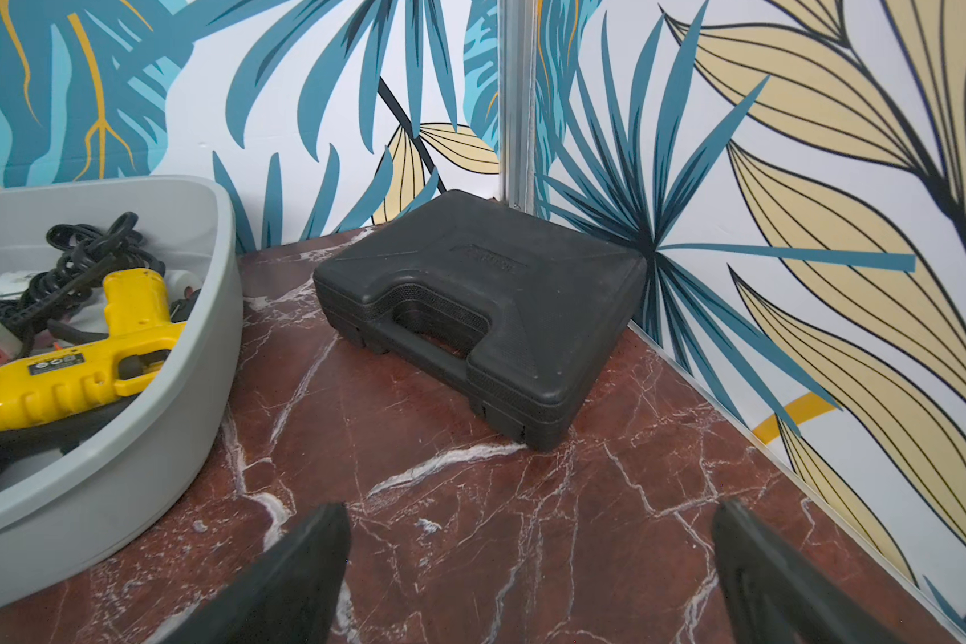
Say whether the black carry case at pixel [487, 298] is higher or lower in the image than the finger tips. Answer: Higher
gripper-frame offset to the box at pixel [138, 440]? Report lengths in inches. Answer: left: 7.4, down: 2.0, forward: 2.9
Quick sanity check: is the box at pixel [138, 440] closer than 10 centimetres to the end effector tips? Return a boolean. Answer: False
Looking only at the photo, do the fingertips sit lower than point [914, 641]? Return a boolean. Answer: False
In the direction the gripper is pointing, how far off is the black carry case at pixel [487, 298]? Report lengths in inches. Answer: 7.8
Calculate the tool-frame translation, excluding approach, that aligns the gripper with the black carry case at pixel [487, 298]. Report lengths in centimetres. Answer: left: 3.2, down: 3.9
